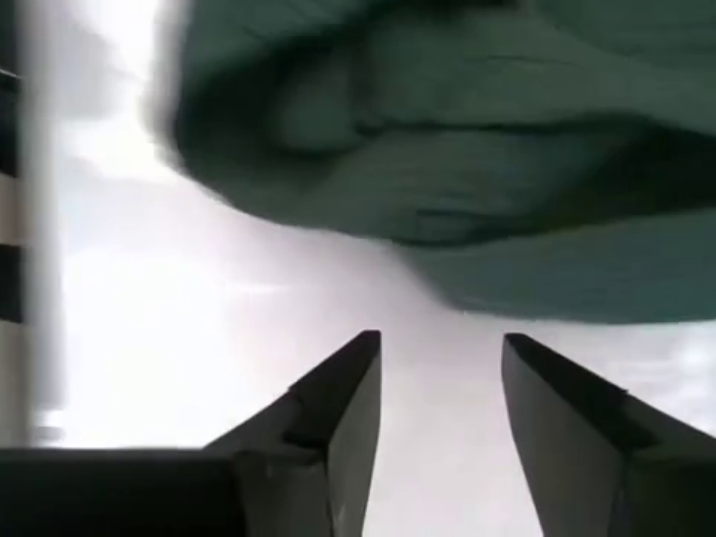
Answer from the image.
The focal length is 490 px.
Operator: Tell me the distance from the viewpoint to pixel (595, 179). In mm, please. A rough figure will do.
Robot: About 169 mm
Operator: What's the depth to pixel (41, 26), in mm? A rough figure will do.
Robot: About 247 mm
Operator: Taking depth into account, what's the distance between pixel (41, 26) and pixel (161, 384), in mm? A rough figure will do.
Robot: About 185 mm
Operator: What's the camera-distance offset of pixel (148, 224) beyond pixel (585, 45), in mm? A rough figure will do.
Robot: About 55 mm
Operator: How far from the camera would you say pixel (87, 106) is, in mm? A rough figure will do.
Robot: About 239 mm
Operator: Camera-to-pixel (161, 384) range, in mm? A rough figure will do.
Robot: About 222 mm
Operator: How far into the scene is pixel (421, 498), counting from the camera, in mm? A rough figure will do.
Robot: About 183 mm
